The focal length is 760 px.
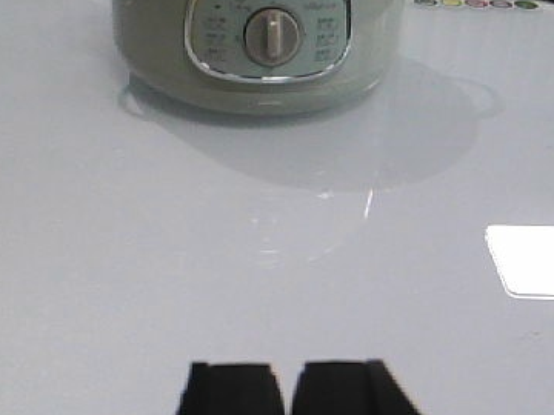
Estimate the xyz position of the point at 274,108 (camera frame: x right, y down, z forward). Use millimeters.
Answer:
(-2, -76, 579)

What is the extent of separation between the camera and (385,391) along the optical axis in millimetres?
106

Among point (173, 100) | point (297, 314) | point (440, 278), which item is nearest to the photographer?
point (297, 314)

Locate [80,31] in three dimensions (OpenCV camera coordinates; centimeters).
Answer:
(-18.7, -16.8, 72.7)

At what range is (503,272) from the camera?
46.7 cm

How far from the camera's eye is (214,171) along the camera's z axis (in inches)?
21.55

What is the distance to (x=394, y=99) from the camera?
653 millimetres

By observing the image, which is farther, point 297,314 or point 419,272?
point 419,272

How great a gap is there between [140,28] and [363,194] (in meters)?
0.211

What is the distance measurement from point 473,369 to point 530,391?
30mm

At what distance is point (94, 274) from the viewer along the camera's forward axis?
0.452 m

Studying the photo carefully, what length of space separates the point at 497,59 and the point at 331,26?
251 mm

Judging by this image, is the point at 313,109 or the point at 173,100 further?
the point at 173,100

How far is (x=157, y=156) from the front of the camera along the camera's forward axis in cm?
56.1

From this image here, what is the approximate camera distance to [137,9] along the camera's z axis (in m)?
0.569

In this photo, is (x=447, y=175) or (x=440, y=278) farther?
(x=447, y=175)

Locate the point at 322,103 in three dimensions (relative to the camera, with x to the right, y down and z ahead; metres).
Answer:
(0.035, -0.081, 0.589)

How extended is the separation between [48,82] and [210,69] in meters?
0.171

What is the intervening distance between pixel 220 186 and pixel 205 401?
16.95 inches

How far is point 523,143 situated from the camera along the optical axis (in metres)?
0.604

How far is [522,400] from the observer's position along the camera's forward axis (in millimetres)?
386

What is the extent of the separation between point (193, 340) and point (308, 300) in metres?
0.071

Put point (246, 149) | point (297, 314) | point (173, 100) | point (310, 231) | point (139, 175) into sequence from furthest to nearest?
point (173, 100) > point (246, 149) > point (139, 175) > point (310, 231) > point (297, 314)
